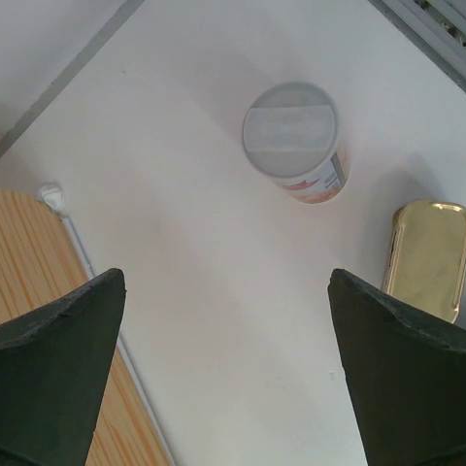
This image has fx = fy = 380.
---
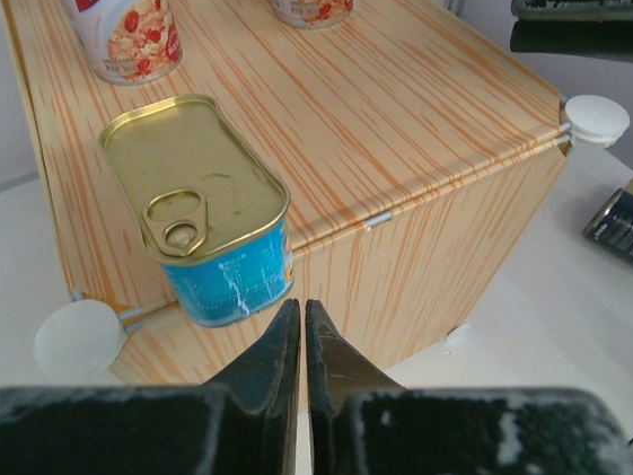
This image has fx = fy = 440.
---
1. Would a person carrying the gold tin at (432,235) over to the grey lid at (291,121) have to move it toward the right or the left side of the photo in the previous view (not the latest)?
Left
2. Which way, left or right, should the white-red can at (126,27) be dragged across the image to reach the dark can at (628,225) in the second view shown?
Right
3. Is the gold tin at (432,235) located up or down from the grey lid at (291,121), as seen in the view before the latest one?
Down
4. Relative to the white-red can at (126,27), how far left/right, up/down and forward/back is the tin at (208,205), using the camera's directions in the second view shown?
Right by 7.6 cm, then down by 12.3 cm, then back by 10.7 cm
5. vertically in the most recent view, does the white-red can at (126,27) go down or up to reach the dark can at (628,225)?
Down
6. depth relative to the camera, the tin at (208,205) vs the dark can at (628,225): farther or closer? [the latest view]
Closer
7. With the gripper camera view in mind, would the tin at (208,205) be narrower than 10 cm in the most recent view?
Yes
